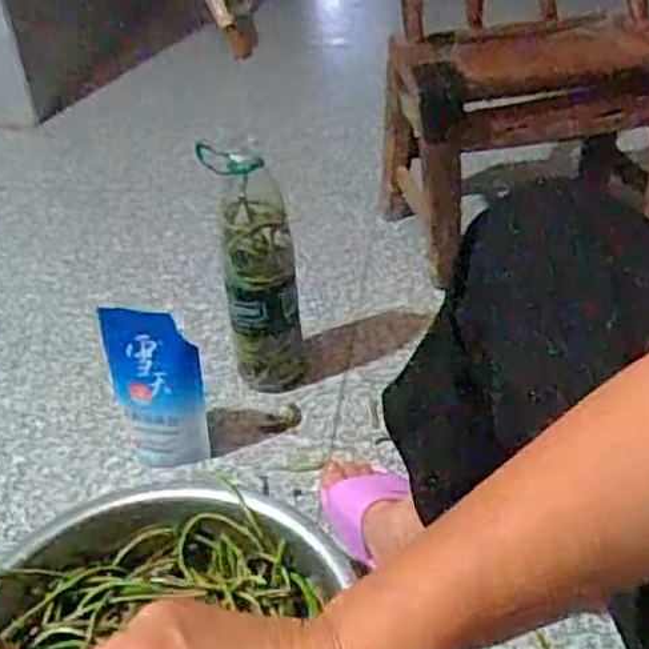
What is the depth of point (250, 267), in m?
0.916
